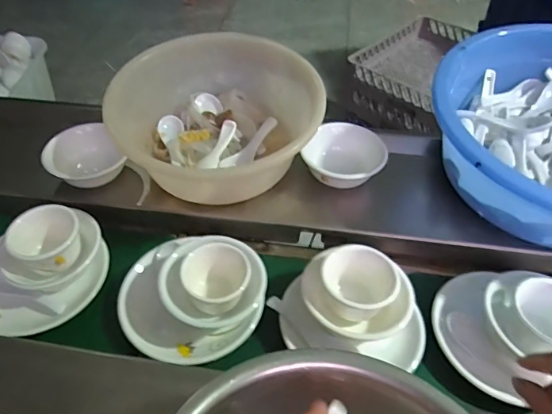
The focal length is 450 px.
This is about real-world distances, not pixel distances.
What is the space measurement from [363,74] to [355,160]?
0.997 meters

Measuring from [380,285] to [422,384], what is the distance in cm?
17.6

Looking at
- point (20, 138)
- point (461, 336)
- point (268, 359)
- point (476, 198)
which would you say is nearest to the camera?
point (268, 359)

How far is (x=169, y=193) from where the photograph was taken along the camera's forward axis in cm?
58.7

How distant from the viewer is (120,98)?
0.554 metres

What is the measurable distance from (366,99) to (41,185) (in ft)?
3.748

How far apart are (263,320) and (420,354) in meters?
0.165

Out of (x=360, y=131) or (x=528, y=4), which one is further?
(x=528, y=4)

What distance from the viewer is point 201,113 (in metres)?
0.651

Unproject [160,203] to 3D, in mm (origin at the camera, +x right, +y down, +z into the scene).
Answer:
(-153, -5, 590)

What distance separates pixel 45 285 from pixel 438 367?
0.432 meters

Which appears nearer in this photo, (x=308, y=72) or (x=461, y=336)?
(x=461, y=336)

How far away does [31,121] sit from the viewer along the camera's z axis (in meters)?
0.774

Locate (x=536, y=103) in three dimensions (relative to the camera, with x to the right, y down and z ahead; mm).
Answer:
(354, -141, 643)

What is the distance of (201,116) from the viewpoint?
2.135 feet

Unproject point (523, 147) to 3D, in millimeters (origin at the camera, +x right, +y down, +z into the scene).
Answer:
(296, -71, 565)

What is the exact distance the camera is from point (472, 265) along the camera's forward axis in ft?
1.931

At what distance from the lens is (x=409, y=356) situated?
1.549ft

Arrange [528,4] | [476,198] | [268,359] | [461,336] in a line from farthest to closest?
[528,4] → [476,198] → [461,336] → [268,359]

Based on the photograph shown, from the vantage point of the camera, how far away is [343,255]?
0.497 meters

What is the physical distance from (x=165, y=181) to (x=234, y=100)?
0.169 m

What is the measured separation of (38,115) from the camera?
77.0cm

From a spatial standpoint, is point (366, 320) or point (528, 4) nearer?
point (366, 320)
